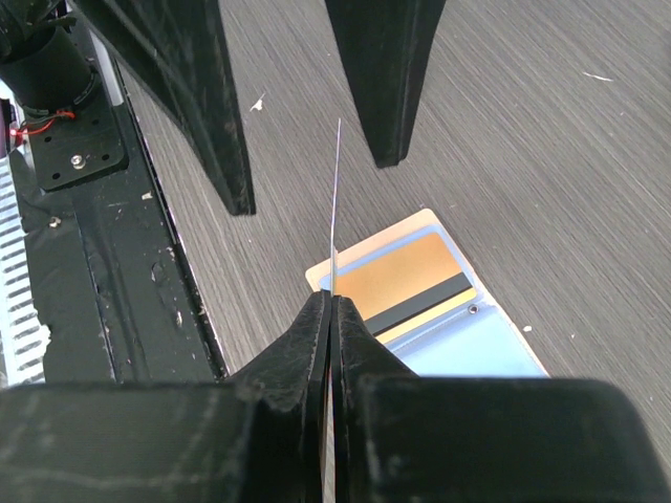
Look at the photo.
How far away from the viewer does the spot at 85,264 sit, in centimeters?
32.9

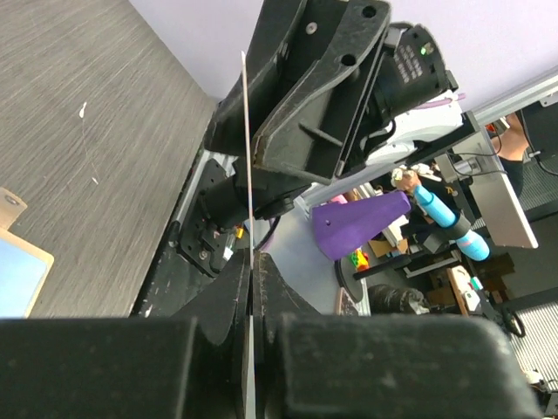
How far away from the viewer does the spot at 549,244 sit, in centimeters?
456.2

